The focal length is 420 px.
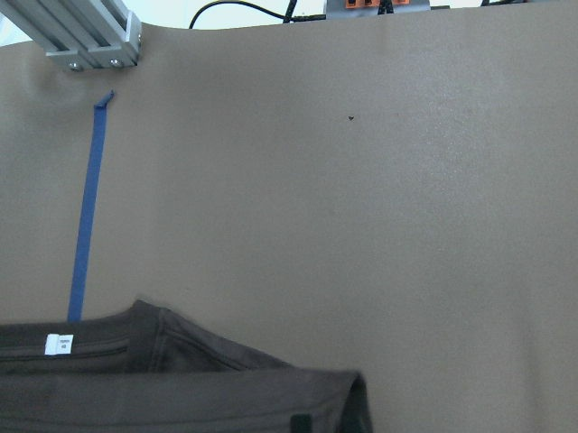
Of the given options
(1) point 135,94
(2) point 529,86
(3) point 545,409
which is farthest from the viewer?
(1) point 135,94

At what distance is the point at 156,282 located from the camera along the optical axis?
0.28 m

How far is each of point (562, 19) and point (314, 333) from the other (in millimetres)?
268

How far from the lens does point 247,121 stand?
297 millimetres

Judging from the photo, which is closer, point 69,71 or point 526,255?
point 526,255

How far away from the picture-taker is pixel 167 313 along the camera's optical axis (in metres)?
0.27

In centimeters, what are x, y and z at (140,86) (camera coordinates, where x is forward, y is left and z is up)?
(31.6, 11.3, 9.8)

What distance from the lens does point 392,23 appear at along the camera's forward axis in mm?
300

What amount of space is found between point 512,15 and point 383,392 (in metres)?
0.27

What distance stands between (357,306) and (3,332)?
0.787ft

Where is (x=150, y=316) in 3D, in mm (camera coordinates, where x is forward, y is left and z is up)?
(272, 91, -66)

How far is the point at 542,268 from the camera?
0.807ft

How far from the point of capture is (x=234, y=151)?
293mm

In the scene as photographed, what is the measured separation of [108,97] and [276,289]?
194mm

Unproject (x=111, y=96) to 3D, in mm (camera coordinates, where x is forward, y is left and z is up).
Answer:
(316, 135, 90)

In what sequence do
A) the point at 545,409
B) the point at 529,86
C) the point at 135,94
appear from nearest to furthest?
the point at 545,409, the point at 529,86, the point at 135,94

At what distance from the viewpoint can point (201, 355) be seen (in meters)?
0.26

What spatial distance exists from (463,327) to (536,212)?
0.08 meters

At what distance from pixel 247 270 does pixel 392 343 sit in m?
0.10

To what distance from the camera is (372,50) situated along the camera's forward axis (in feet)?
0.97

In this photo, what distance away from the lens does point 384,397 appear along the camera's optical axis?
242mm

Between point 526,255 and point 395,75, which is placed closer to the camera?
point 526,255
